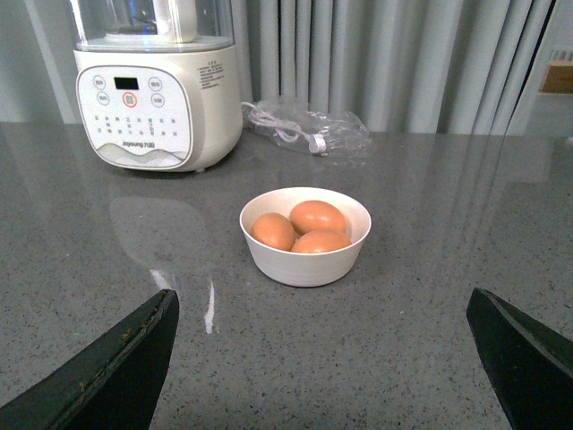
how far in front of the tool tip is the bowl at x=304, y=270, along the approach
15.4 centimetres.

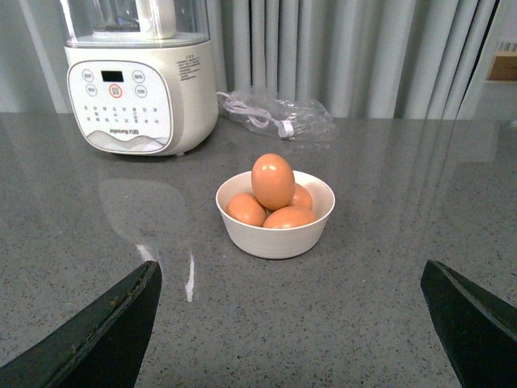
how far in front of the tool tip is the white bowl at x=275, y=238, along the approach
15.2 centimetres.

